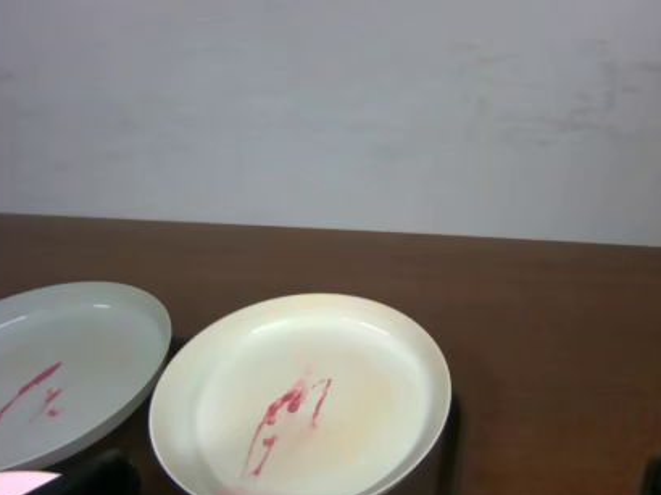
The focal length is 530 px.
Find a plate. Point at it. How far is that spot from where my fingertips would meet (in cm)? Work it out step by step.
Where the fingertips would meet: at (384, 480), depth ≈ 9.5 cm
Plate: at (302, 402), depth ≈ 34.5 cm
Forward = object depth − fingertip depth = 34.5 − 9.5 = 25.0 cm
Right of the fingertips ≈ -5.5 cm
Down from the fingertips ≈ 4.0 cm
Straight-line distance = √(forward² + right² + down²) = √(25.0² + (-5.5)² + 4.0²) = 25.9 cm
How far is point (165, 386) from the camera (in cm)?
33.3
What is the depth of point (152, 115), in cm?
60.5
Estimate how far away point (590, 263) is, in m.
0.568
